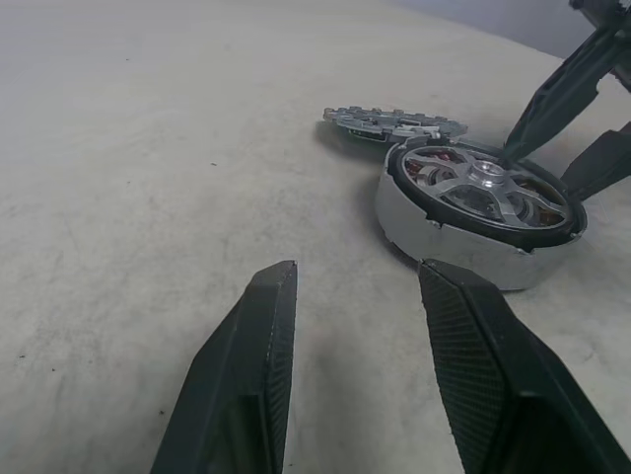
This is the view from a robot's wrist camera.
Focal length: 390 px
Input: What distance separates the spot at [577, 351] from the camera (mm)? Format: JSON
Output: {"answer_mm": 142}
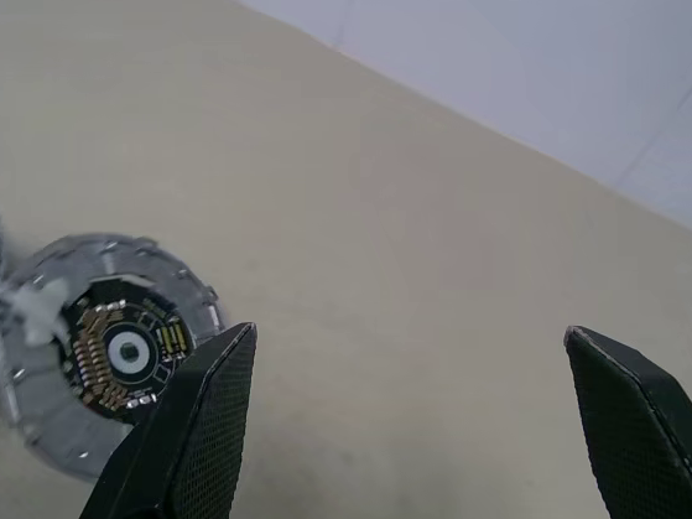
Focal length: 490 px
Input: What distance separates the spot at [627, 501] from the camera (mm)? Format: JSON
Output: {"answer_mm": 76}
